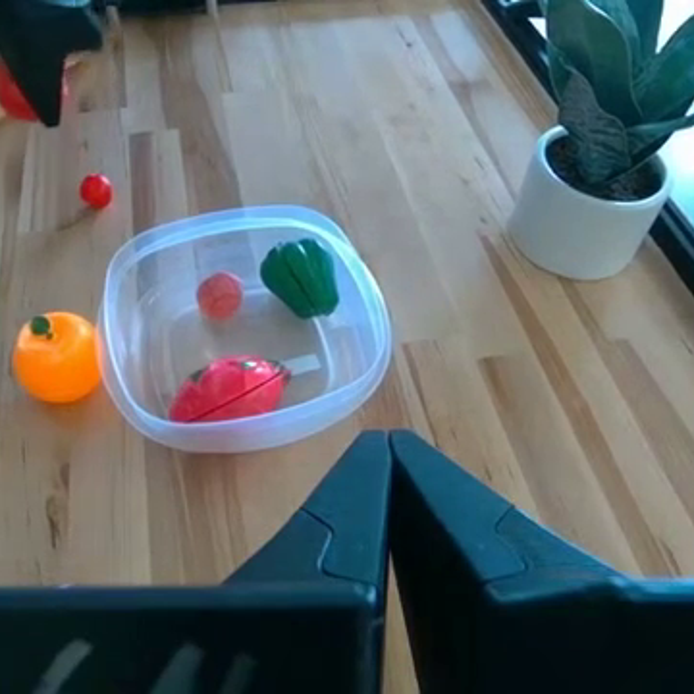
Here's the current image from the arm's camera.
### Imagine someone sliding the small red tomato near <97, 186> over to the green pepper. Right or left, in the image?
Right.

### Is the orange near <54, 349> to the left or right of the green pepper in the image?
Left.

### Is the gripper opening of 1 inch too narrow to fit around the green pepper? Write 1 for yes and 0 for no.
1

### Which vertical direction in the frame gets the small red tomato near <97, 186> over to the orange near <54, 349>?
Down.

